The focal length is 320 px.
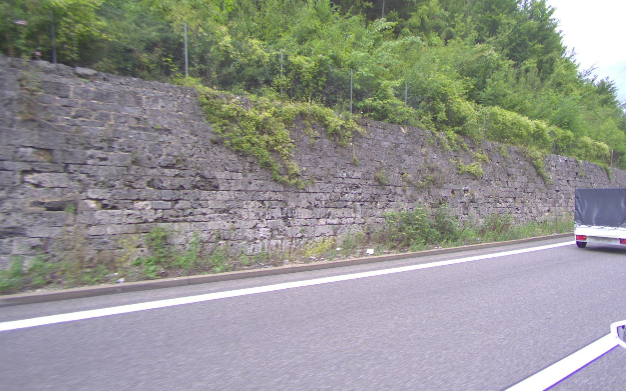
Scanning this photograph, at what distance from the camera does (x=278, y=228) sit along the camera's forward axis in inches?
300

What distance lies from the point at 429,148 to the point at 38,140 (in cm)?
1060

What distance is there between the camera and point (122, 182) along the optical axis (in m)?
6.19

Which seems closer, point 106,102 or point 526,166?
point 106,102

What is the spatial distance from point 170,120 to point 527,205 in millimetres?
14879

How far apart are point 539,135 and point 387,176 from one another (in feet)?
42.9

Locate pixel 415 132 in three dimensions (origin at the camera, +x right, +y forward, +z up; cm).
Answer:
(349, 1126, 221)

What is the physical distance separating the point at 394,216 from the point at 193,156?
581 cm

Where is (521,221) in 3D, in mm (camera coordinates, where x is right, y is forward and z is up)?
(8746, 13614, -958)

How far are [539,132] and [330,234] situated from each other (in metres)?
17.0

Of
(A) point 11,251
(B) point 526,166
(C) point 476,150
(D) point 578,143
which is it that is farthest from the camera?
(D) point 578,143

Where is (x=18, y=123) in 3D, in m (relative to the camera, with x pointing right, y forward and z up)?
(-5.18, 5.60, 1.26)

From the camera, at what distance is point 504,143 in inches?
572

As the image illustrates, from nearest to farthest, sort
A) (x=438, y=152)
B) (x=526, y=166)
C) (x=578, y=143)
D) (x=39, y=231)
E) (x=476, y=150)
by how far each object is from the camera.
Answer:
(x=39, y=231) → (x=438, y=152) → (x=476, y=150) → (x=526, y=166) → (x=578, y=143)

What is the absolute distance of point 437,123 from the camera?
40.9 feet

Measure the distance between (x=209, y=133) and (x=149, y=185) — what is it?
1691 millimetres

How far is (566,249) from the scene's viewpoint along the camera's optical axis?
9.14m

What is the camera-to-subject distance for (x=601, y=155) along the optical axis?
82.8ft

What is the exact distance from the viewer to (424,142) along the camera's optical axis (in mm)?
11333

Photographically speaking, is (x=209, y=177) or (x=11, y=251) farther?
(x=209, y=177)

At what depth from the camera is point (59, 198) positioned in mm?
5665

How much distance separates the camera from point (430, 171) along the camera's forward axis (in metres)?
11.1

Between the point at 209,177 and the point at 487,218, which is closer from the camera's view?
the point at 209,177
